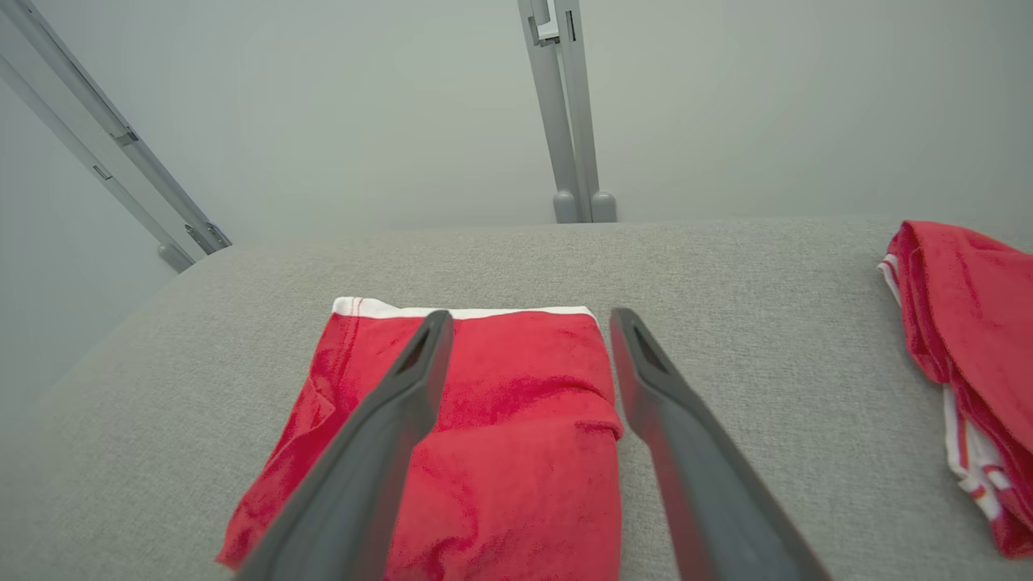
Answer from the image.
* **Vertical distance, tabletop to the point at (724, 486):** 15.0cm
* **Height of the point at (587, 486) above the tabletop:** 3.8cm
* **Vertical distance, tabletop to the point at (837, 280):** 0.0cm
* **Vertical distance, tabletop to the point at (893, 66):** 1.9cm
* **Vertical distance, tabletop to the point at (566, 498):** 4.1cm
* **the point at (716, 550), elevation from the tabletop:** 15.1cm
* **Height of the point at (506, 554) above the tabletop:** 4.6cm
